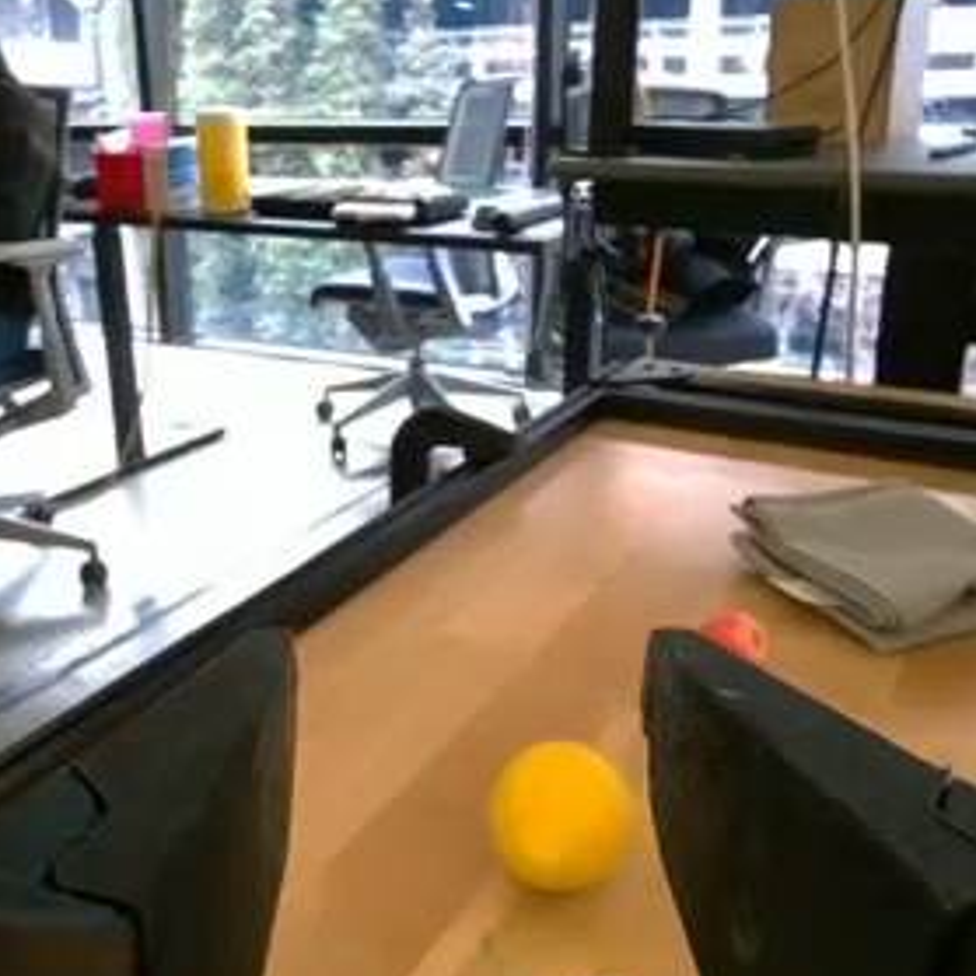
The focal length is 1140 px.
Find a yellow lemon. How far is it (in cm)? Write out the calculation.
Pixel: (561, 809)
Edge pixels: (563, 743), (563, 890)
Span in the image = 890 - 743 = 147 px
Physical span ≈ 4.4 cm
Depth = focal length × physical span / span in the image = 1140 × 4.4 / 147 = 34.1 cm
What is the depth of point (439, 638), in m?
0.515
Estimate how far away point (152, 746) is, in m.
0.079
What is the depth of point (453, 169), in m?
2.608
